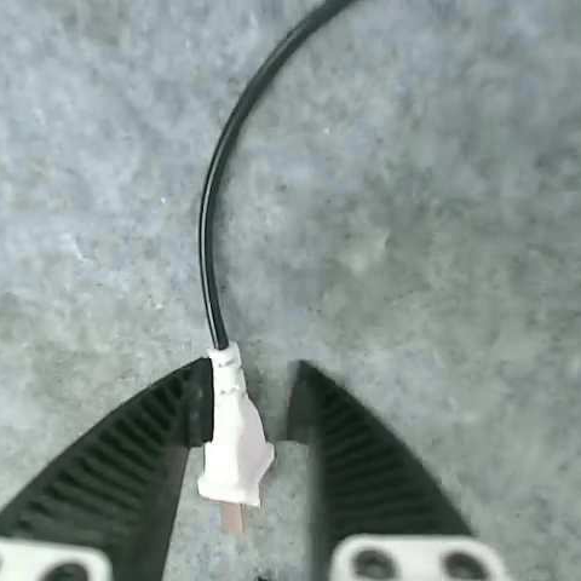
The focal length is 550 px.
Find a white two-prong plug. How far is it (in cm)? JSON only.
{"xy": [233, 439], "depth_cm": 14.4}
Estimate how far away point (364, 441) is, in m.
0.10
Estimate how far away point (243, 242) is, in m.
0.14
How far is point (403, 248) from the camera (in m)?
0.14
